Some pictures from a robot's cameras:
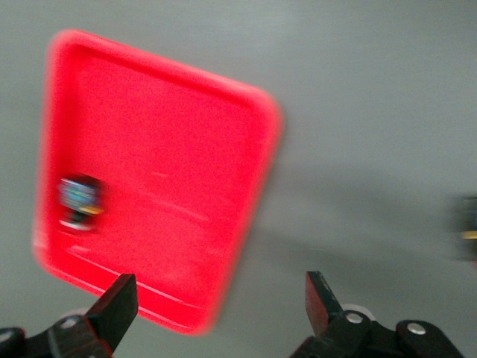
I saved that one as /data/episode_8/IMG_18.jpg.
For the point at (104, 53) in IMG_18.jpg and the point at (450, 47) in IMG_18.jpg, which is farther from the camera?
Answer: It's the point at (104, 53) in IMG_18.jpg.
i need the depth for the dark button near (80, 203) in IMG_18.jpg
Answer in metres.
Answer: About 0.369 m.
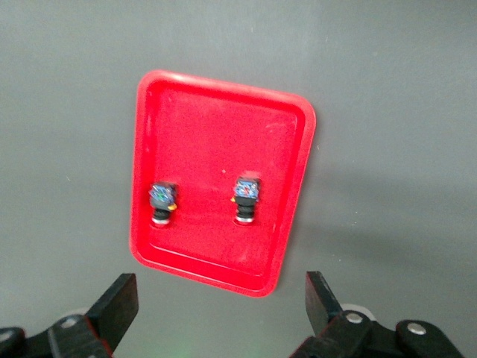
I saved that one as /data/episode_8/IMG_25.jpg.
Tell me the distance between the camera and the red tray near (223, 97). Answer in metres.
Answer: About 0.430 m.
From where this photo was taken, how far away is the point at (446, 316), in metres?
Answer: About 0.457 m from the camera.
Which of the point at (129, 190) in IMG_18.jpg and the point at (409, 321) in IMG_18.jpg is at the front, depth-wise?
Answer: It's the point at (409, 321) in IMG_18.jpg.
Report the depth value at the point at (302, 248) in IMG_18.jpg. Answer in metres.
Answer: Somewhere near 0.350 m.
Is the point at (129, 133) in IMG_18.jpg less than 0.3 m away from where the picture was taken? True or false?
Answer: False
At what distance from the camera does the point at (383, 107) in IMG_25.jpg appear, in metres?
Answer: About 0.392 m.
